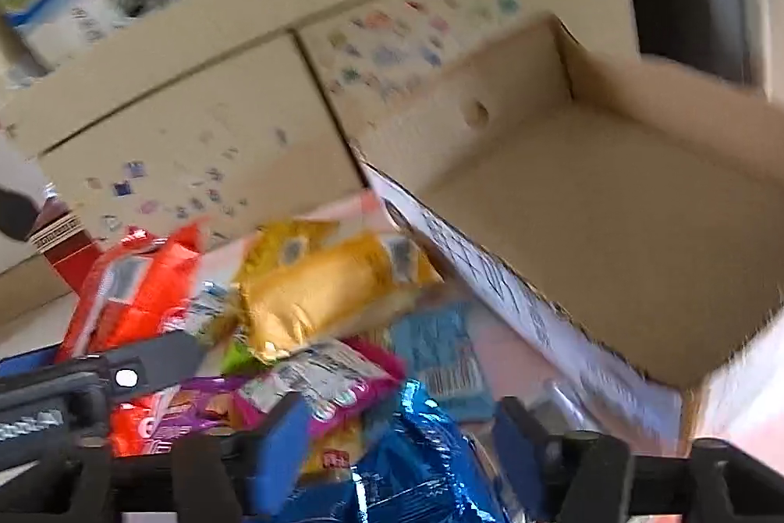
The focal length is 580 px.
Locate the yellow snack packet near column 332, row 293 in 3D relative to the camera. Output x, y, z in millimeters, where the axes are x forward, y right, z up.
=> 340, -41, -13
